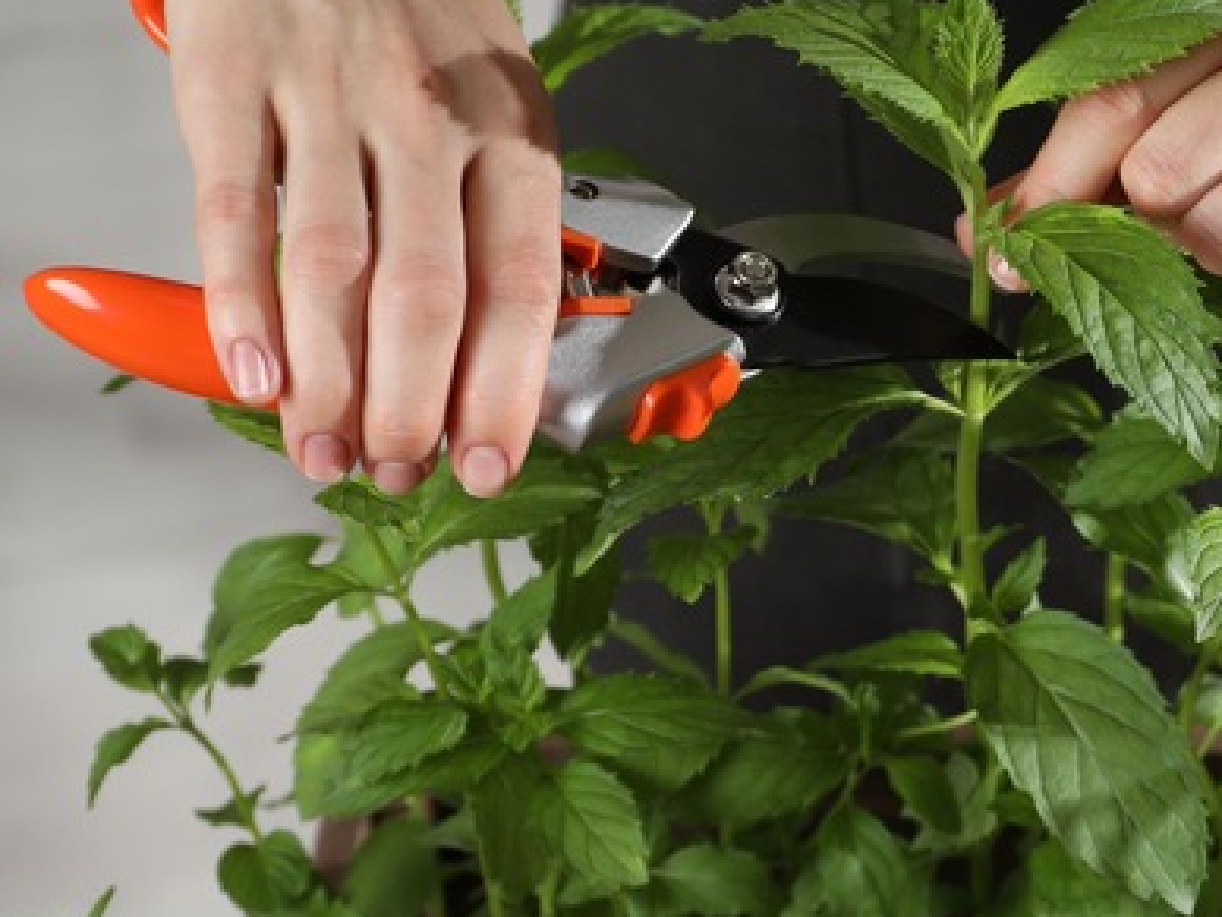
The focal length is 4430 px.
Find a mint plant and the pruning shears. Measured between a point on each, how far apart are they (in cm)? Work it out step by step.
Mint plant: at (1059, 697), depth ≈ 88.1 cm
Pruning shears: at (612, 307), depth ≈ 86.9 cm
Difference across the image ≈ 11.6 cm
Depth difference = 88.1 - 86.9 = 1.2 cm
Total distance = sqrt(difference across the image^2 + depth difference^2) = sqrt(11.6^2 + 1.2^2) = 11.7 cm
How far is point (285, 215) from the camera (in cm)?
85.8
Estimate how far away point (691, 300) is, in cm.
88.4
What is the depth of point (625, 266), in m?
0.889
